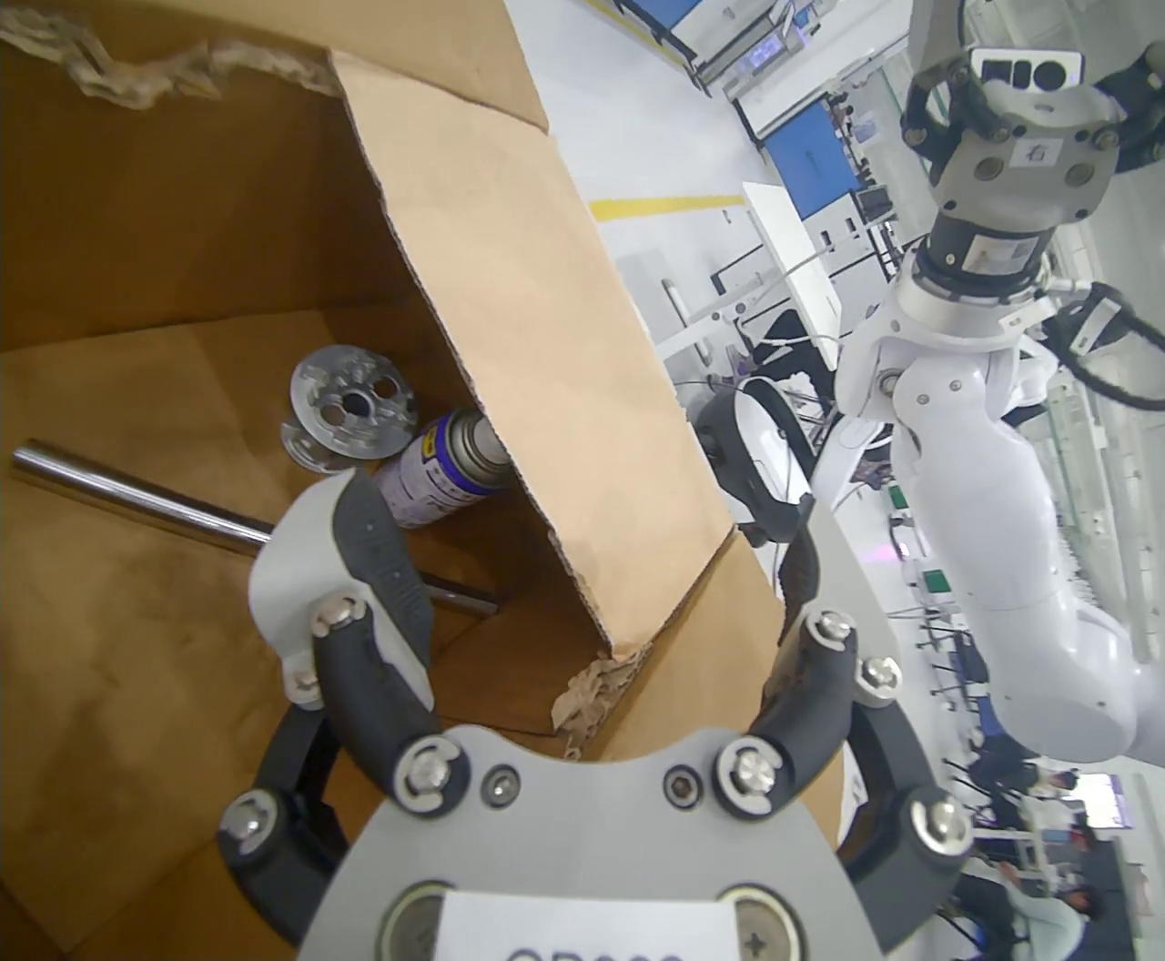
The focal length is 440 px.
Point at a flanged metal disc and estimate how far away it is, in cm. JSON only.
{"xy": [353, 401], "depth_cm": 20.7}
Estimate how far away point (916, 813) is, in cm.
6.4
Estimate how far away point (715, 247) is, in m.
3.08
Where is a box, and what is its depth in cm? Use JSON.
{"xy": [224, 195], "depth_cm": 15.1}
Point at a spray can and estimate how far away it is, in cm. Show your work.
Pixel: (455, 465)
Edges: (423, 433), (460, 507)
Apparent size = sqrt((460 - 423)**2 + (507 - 433)**2) = 83 px
Physical size ~ 4.0 cm
Distance = focal length * physical size / apparent size = 440 * 4.0 / 83 = 21.2 cm
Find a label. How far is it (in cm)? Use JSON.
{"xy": [479, 925], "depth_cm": 4.9}
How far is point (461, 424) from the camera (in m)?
0.20
